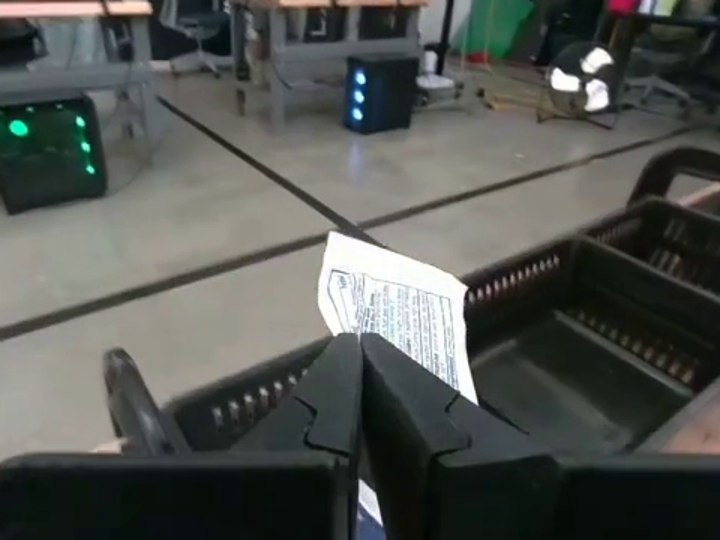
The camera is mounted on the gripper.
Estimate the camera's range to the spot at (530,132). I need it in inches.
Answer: 148.8
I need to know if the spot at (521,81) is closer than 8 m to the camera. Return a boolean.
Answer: true
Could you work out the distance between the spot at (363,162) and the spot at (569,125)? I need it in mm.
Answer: 2009
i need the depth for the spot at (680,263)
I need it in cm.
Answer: 37.8
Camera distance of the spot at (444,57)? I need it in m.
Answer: 4.484
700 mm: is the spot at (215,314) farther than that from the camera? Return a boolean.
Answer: true
